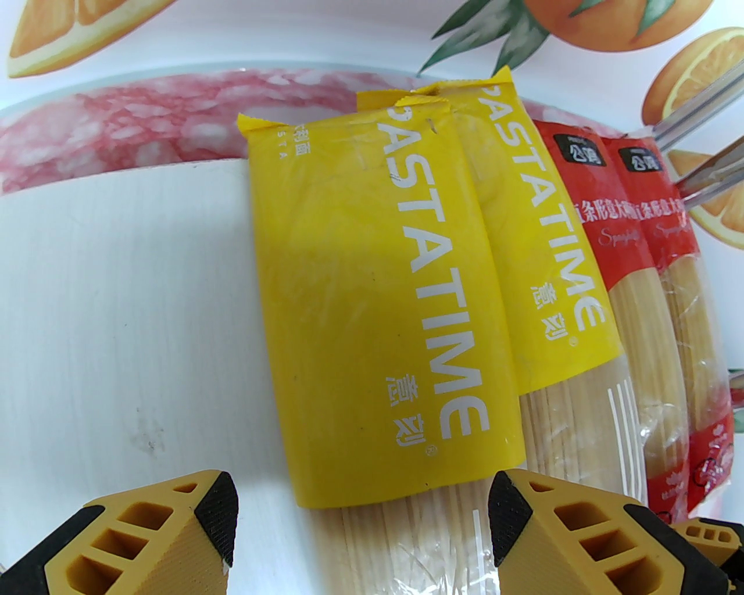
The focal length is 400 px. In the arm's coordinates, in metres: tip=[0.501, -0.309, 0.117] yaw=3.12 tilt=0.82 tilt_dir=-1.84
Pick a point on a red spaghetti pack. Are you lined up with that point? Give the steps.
Red spaghetti pack: pixel (652, 193)
Where the gripper would land if lowered vertically: (324, 472)
Error right in the picture ≈ 0.210 m
Error up in the picture ≈ 0.141 m
Picture right, in the arm's axes = (cos(yaw), sin(yaw)) = (cos(3.12), sin(3.12)) = (-1.000, 0.022)
Picture up, in the arm's axes = (-sin(yaw), cos(yaw)) = (-0.022, -1.000)
Move = error right · picture right + error up · picture up = 0.210 · (-1.000, 0.022) + 0.141 · (-0.022, -1.000) = (-0.213, -0.136) m
Goal = tip + move = (0.501, -0.309) + (-0.213, -0.136) = (0.288, -0.445) m
Length of the move = √((-0.213)² + (-0.136)²) = 0.253 m
Lined up (within 0.02 m)? 0.253 ≥ 0.02, so no
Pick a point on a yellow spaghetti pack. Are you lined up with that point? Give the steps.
Yellow spaghetti pack: pixel (391, 362)
Where the gripper would land if lowered vertically: (324, 472)
Error right in the picture ≈ 0.019 m
Error up in the picture ≈ 0.033 m
Picture right, in the arm's axes = (cos(yaw), sin(yaw)) = (cos(3.12), sin(3.12)) = (-1.000, 0.022)
Picture up, in the arm's axes = (-sin(yaw), cos(yaw)) = (-0.022, -1.000)
Move = error right · picture right + error up · picture up = 0.019 · (-1.000, 0.022) + 0.033 · (-0.022, -1.000) = (-0.020, -0.033) m
Goal = tip + move = (0.501, -0.309) + (-0.020, -0.033) = (0.481, -0.342) m
Length of the move = √((-0.020)² + (-0.033)²) = 0.039 m
Lined up (within 0.02 m)? 0.039 ≥ 0.02, so no
